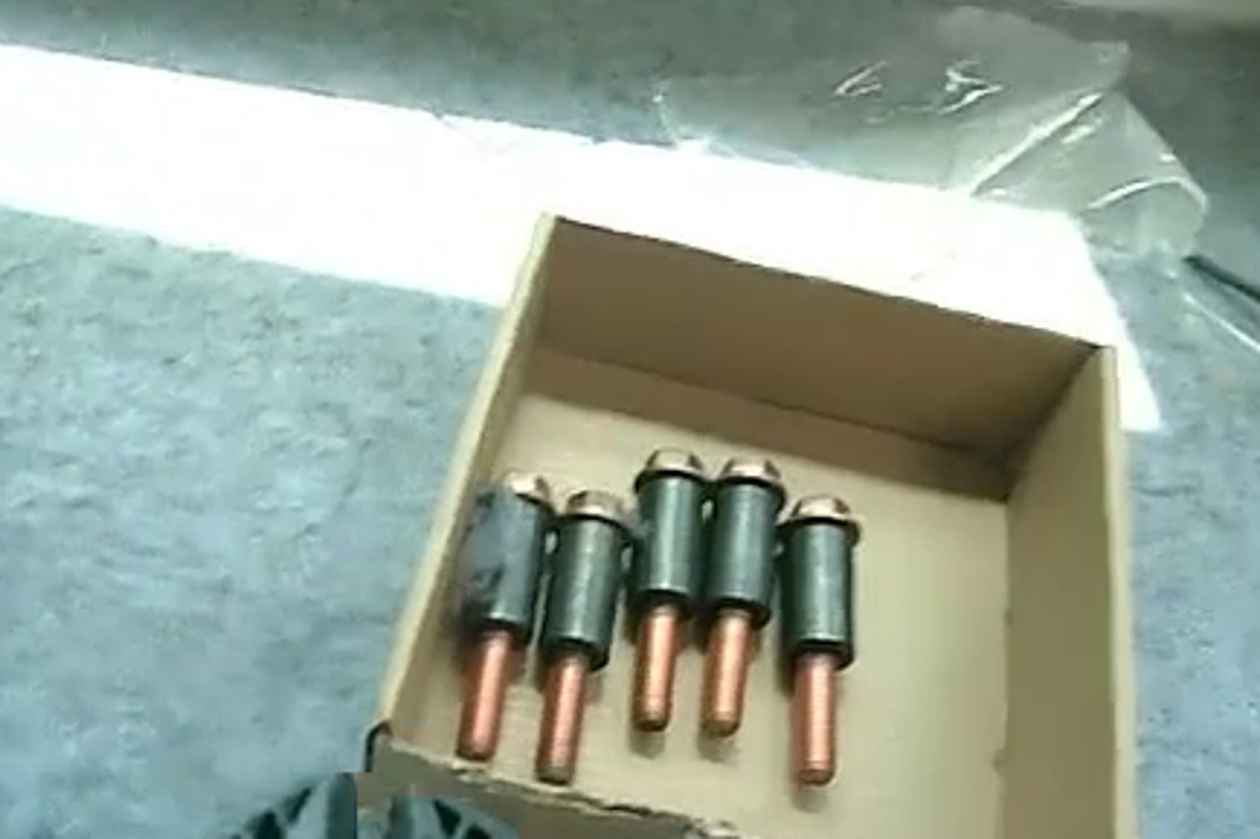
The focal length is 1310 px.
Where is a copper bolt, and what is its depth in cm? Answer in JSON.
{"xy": [817, 672], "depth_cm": 30.9}
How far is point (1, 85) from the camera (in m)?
0.41
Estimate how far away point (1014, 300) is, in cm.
39.1
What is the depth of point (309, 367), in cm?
35.9
